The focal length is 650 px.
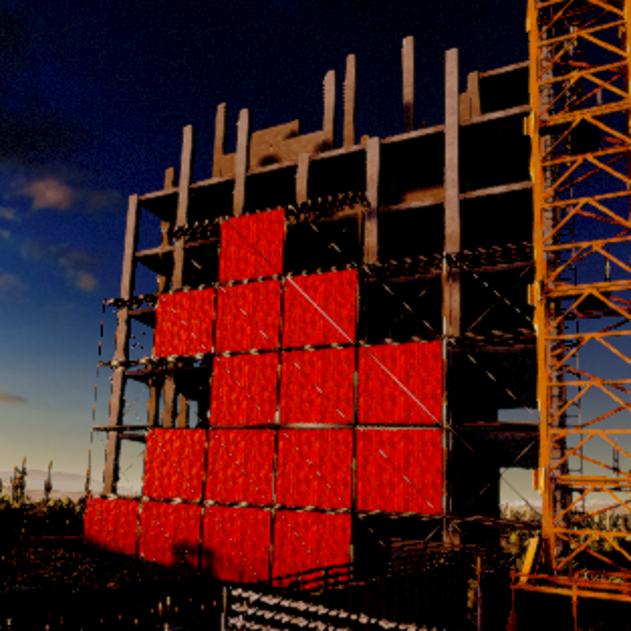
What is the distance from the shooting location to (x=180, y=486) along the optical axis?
3324 centimetres

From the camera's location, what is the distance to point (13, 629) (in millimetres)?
19056

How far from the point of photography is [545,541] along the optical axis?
56.1 ft

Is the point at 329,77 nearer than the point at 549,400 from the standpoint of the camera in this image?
No

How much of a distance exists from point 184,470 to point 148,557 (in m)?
5.15

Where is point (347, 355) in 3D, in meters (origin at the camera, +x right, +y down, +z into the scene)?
(1.37, 2.11, 32.28)

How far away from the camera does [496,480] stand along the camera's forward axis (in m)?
45.4

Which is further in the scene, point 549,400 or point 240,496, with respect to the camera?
point 240,496

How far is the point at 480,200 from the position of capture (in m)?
35.4

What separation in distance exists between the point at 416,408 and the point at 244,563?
1121cm

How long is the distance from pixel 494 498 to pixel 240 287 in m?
23.2

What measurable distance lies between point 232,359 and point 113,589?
45.9 ft

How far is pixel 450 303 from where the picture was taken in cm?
3289

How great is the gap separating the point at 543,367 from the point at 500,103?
34.4 meters

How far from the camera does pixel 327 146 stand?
43.4 meters

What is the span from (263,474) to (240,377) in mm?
5288

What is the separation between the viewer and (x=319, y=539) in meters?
30.0

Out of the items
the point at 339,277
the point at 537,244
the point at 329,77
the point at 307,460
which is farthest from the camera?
the point at 329,77

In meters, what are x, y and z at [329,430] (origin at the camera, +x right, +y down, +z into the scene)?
(0.55, 5.66, 31.43)

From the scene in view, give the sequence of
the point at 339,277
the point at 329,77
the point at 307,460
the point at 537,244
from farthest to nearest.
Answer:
1. the point at 329,77
2. the point at 339,277
3. the point at 307,460
4. the point at 537,244

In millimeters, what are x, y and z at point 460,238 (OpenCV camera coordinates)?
(6843, -3547, 34863)

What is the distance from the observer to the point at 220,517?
31.9 m

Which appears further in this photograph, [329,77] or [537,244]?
[329,77]
